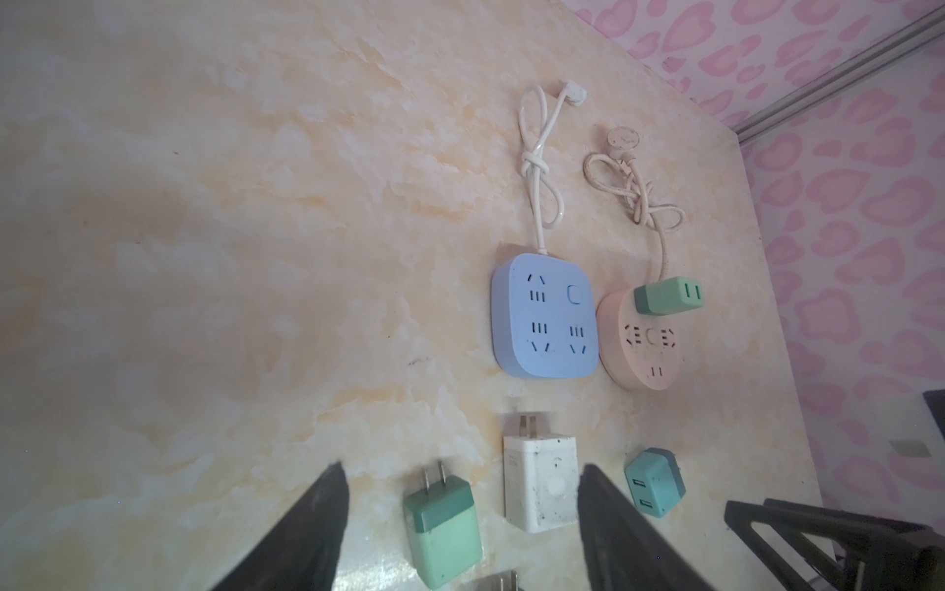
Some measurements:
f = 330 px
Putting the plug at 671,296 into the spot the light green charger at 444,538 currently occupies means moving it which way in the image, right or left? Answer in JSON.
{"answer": "left"}
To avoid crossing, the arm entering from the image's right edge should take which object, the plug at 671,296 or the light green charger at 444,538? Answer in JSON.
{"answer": "the plug"}
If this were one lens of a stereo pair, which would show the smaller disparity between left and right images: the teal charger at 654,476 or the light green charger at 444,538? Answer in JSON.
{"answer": "the teal charger"}
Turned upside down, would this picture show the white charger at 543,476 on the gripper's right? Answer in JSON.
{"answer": "no"}
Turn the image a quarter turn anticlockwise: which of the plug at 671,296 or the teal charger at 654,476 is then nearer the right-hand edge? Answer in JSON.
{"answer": "the teal charger"}
